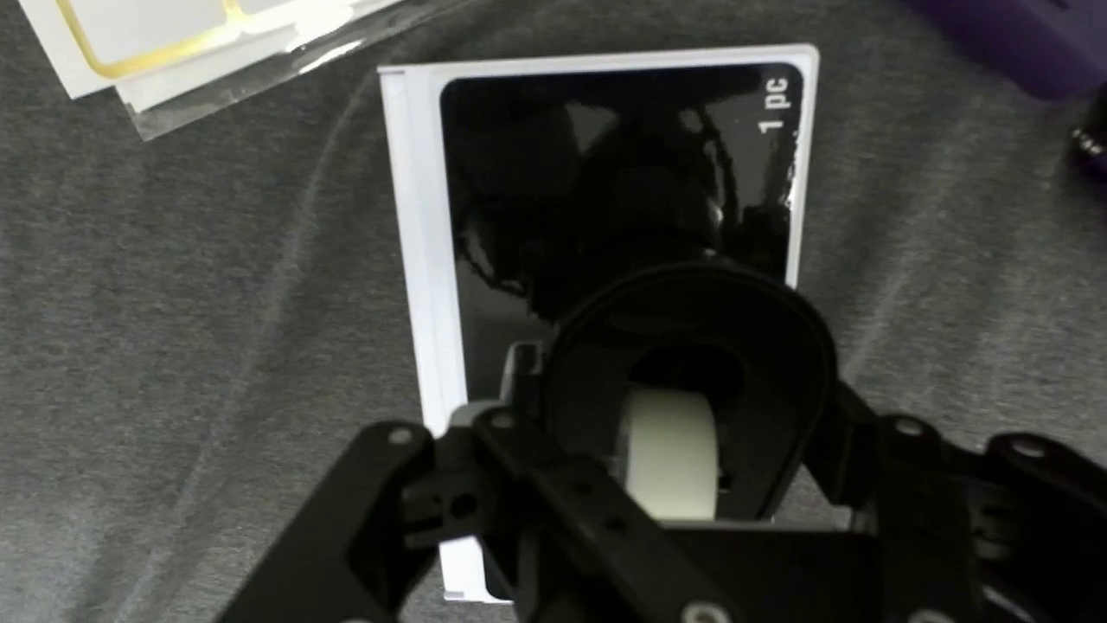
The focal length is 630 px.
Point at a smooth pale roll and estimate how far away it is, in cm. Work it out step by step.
Pixel: (667, 427)
Edge pixels: (618, 453), (717, 454)
Span in the image = √((717 − 618)² + (454 − 453)²) = 99 px
Real span ≈ 2.3 cm
Distance = focal length × real span / span in the image = 630 × 2.3 / 99 = 14.6 cm
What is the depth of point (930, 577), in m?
0.075
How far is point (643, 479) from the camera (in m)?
0.145
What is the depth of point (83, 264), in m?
0.227
